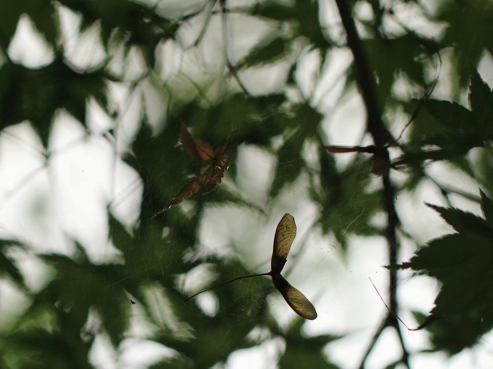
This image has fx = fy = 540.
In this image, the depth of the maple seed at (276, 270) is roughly 20.3 cm.
